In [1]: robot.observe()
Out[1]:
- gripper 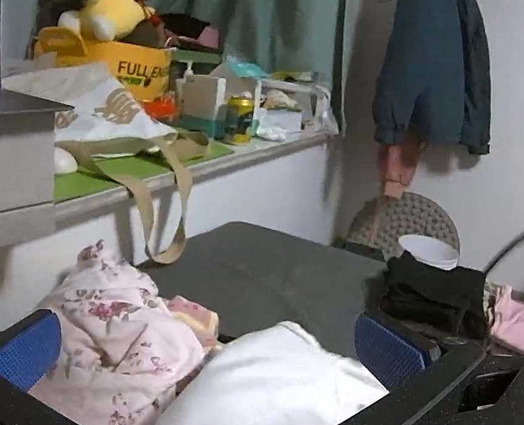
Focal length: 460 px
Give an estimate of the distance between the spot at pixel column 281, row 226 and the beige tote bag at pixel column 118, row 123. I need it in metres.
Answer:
~0.710 metres
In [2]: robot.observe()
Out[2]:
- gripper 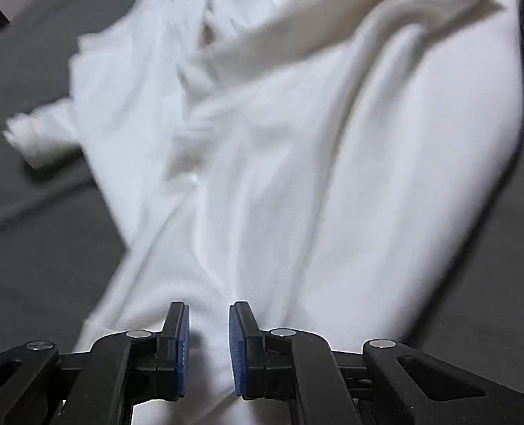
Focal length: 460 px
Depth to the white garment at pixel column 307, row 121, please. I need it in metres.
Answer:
~0.179 metres
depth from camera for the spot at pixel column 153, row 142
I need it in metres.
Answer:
~0.226 metres
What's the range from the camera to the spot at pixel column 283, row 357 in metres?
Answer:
~0.099 metres
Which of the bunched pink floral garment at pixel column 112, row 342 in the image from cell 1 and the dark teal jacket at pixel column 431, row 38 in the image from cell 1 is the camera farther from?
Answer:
the dark teal jacket
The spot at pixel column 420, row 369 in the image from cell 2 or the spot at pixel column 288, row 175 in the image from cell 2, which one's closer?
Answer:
the spot at pixel column 420, row 369 in the image from cell 2
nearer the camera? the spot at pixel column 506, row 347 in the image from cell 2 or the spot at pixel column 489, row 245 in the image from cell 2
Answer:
the spot at pixel column 506, row 347 in the image from cell 2
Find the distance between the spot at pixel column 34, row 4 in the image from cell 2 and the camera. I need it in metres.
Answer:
~0.510 metres
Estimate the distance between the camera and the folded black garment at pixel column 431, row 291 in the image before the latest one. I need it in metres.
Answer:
~0.699 metres
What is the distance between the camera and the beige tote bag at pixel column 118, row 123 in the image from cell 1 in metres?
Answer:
~0.739 metres
